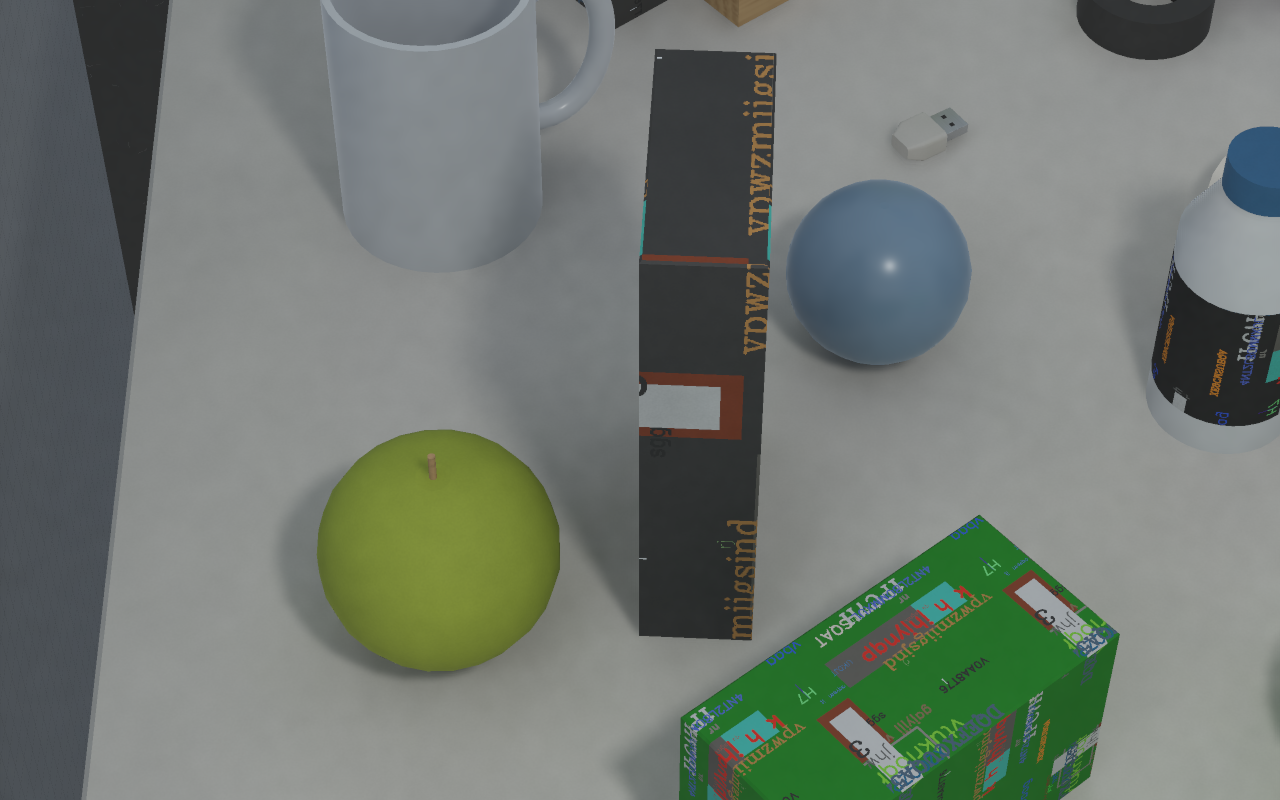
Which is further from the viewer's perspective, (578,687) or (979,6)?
(979,6)

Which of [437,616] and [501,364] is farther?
[501,364]

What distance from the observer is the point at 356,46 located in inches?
38.71

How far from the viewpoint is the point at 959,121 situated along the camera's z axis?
110.1 cm

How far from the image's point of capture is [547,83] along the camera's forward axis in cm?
112.7

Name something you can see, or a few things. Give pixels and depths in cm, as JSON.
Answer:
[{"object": "ball", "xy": [878, 272], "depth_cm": 97.6}]

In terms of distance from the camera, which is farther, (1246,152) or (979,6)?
(979,6)

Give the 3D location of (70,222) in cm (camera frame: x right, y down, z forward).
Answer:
(-31.4, -9.8, 154.3)

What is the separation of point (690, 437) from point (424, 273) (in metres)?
0.223

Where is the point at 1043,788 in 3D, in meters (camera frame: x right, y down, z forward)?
(0.127, 0.122, 0.880)

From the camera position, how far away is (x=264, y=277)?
1.054 metres

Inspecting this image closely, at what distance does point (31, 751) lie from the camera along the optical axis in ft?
4.546

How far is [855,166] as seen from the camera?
109.5 centimetres

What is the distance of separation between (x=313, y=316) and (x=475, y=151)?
0.293 feet

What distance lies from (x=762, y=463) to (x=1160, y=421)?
0.144 m

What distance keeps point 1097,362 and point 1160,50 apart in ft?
0.568

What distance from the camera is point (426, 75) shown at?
983 millimetres

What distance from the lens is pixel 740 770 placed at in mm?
812
